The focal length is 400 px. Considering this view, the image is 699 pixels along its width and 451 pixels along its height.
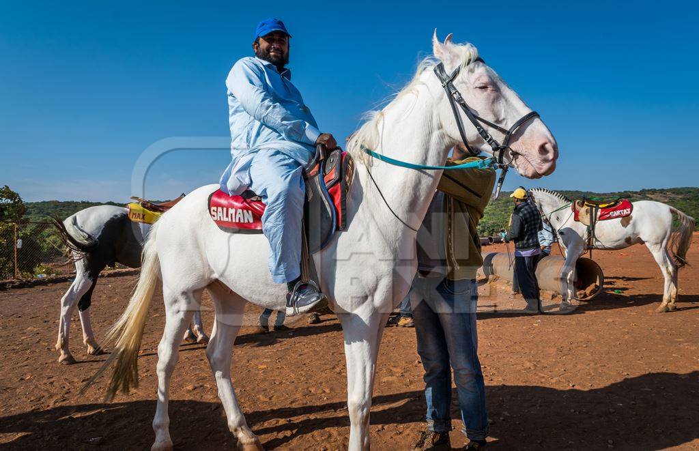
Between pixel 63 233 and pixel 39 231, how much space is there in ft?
30.9

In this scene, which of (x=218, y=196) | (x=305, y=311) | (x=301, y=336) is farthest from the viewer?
(x=301, y=336)

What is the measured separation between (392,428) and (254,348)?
117 inches

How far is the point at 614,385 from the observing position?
4.09 meters

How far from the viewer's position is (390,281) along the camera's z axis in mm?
2293

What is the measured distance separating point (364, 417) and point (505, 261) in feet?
31.1

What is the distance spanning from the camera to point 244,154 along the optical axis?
282 centimetres

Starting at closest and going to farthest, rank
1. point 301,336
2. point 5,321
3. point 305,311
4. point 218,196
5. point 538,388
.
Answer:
point 305,311 < point 218,196 < point 538,388 < point 301,336 < point 5,321

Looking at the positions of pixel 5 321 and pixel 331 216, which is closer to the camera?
pixel 331 216

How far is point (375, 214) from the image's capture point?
238 cm

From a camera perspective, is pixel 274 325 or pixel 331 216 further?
pixel 274 325

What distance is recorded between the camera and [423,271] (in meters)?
2.71

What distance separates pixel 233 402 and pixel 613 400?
3.45 meters

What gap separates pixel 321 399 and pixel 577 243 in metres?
7.69

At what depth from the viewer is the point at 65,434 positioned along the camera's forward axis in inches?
133

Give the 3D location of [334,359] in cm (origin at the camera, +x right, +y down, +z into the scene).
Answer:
(-19, 172, 516)

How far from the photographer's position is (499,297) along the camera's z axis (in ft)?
30.9

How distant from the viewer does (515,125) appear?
6.93 ft

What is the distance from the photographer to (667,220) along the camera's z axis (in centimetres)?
861

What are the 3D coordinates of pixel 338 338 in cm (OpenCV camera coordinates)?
(-17, 172, 613)

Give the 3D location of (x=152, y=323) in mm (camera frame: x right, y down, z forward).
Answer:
(-3633, 1813, 7387)

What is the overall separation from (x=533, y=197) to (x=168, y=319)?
9934 millimetres

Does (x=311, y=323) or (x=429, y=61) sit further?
(x=311, y=323)
